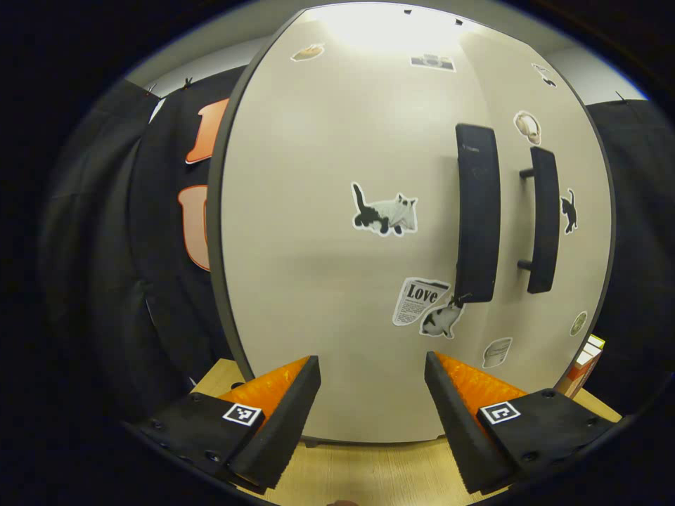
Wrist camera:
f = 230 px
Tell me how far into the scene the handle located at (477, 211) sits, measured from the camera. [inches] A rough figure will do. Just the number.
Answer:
5
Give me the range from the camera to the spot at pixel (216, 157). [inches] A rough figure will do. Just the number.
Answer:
7
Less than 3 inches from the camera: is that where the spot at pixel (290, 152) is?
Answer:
Nope.
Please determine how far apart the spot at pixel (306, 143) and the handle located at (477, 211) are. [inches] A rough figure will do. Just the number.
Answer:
6
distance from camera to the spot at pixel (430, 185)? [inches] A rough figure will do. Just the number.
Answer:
6
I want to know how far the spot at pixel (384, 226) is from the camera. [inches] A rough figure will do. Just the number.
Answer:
7
